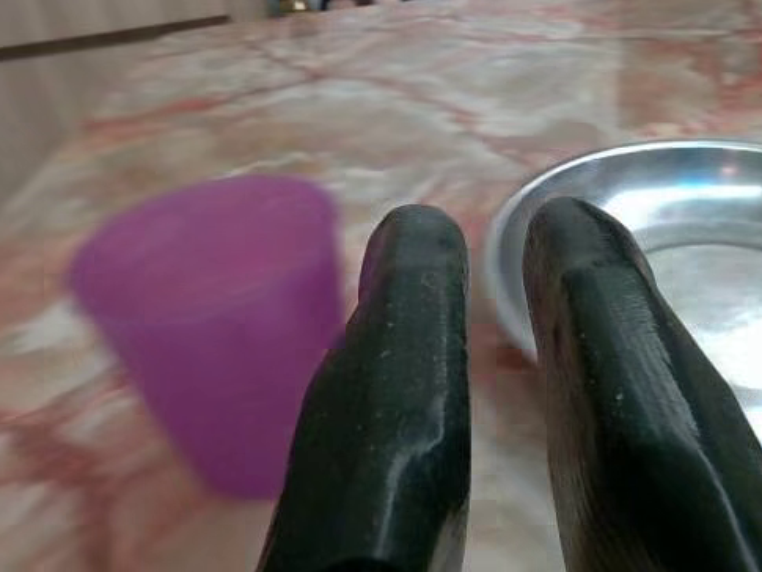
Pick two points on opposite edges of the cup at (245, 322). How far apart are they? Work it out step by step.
Actual size ≈ 6.1 cm
Edges: (141, 393), (338, 261)
Size in pixels = √((338 - 141)² + (393 - 261)²) = 237 px
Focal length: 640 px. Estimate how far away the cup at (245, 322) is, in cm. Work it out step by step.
Distance = focal length × actual size / size in pixels = 640 × 6.1 / 237 = 16.5 cm
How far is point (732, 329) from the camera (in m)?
0.239
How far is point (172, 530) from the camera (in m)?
0.190
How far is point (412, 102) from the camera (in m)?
0.511
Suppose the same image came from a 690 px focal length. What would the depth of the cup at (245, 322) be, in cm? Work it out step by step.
Distance = focal length × actual size / size in pixels = 690 × 6.1 / 237 = 17.8 cm
